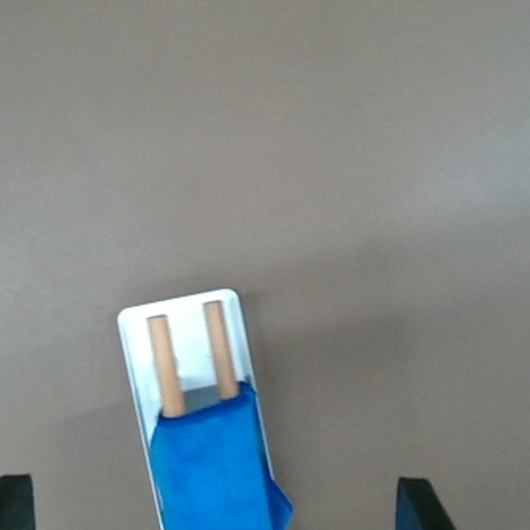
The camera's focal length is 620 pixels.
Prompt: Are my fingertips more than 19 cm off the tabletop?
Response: Yep.

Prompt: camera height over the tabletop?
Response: 55.5 cm.

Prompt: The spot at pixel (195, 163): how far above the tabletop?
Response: 0.0 cm.

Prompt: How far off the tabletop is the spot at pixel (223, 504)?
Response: 12.6 cm.

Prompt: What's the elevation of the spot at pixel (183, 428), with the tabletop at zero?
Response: 13.8 cm.

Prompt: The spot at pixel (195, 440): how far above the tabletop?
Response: 13.5 cm.

